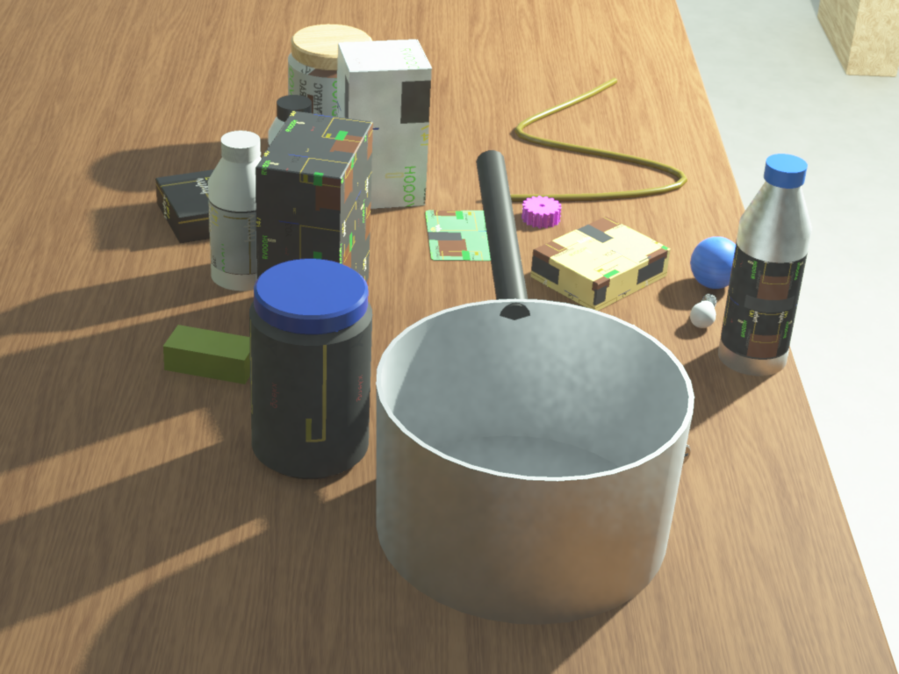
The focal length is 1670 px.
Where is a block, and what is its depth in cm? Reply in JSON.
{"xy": [208, 354], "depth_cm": 122.5}
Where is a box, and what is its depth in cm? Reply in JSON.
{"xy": [394, 111], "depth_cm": 141.9}
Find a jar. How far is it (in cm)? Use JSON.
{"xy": [310, 368], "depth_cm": 108.4}
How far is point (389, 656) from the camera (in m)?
1.001
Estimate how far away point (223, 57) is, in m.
1.725
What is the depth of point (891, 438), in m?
2.682
